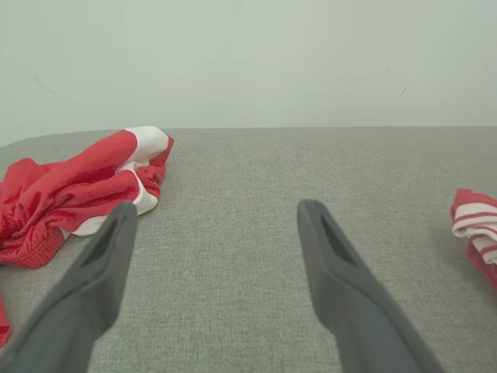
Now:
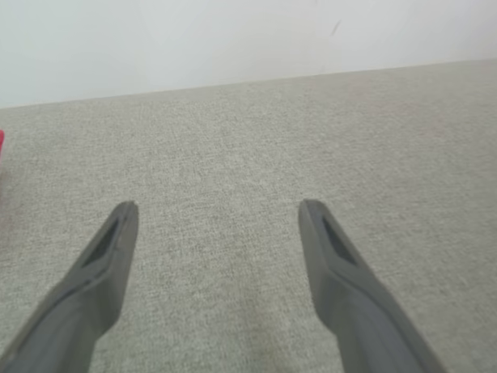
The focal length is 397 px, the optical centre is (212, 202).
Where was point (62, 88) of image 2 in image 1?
[187, 119]
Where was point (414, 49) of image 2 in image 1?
[474, 113]
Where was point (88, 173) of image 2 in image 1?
[213, 169]
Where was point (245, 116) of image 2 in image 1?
[314, 148]
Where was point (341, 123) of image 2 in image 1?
[378, 158]
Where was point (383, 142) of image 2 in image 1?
[402, 172]
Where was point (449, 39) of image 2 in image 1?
out of view
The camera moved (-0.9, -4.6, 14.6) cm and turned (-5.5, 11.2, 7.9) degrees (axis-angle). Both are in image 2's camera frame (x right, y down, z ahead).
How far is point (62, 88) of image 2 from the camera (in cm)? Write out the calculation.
Same point in image 1: (187, 119)
Lens distortion: small
With the camera's turn undone = (187, 119) rotated by (5.5, -11.2, -7.9) degrees = (91, 85)
Shift in x = 91 − 62 = 29 px
Pixels from centre = 91 − 212 = -121 px
Depth = (focal length × move right − pixels from centre × move ahead) ÷ shift = (397 × (-0.9) − (-121) × 14.6) ÷ 29 = (-357.3 − (-1766.6)) ÷ 29 = 1409.3 ÷ 29 = 48.6 cm
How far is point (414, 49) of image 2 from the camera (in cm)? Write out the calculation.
Same point in image 1: (474, 113)
Lens distortion: too large to triangulate
Depth by eye ≈ 55.1 cm
